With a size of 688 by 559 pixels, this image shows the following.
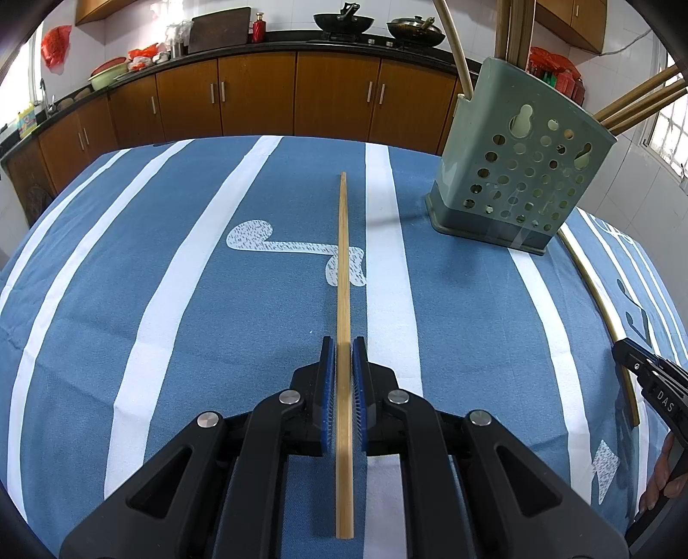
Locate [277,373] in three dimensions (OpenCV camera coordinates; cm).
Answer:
(-3.1, 4.5, 11.9)

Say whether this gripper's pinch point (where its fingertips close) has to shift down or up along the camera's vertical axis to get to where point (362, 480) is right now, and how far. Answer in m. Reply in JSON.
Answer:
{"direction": "down", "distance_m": 0.052}

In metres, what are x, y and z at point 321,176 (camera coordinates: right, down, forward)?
(-0.020, -0.098, 0.238)

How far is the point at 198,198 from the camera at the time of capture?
0.201 meters

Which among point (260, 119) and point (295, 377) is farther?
point (260, 119)

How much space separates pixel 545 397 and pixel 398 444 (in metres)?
0.127

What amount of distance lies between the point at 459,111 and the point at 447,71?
1.198 metres

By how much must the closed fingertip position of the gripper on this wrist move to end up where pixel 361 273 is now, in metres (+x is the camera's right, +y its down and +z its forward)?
(0.012, -0.038, 0.035)

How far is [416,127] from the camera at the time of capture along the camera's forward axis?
44.81 inches

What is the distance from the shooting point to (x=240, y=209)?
19.6 centimetres

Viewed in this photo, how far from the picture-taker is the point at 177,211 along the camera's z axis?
0.188 metres

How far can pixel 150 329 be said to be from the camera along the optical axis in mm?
122

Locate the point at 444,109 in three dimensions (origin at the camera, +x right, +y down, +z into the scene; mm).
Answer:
(505, -840, 1051)

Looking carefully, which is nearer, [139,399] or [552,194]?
[139,399]

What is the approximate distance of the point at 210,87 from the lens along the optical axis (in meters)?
0.910

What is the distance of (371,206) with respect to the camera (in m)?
0.214

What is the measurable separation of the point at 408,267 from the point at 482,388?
0.091 m

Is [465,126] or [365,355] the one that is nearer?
[365,355]

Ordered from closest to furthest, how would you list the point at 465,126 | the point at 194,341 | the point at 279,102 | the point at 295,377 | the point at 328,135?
the point at 295,377
the point at 194,341
the point at 465,126
the point at 279,102
the point at 328,135

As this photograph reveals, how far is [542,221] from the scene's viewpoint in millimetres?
180

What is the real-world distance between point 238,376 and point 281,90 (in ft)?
4.215

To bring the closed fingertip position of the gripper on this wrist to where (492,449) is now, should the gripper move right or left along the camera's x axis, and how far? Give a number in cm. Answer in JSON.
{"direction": "right", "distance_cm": 3.9}

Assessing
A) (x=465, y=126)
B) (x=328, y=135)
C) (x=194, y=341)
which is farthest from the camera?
(x=328, y=135)

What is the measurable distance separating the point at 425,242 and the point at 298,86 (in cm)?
118.7

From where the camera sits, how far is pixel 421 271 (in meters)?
0.173

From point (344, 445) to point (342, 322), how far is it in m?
0.061

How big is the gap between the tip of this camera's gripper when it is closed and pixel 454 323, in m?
0.070
